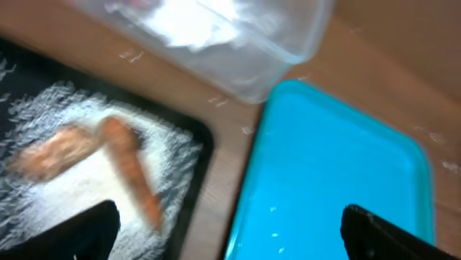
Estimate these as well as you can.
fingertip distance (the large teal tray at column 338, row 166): 292 mm
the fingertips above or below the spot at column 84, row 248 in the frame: above
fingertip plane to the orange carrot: 109 mm
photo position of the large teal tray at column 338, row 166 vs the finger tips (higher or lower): higher
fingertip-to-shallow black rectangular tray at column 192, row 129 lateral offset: left 42 mm
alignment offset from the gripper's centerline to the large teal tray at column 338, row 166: right 157 mm, down 124 mm
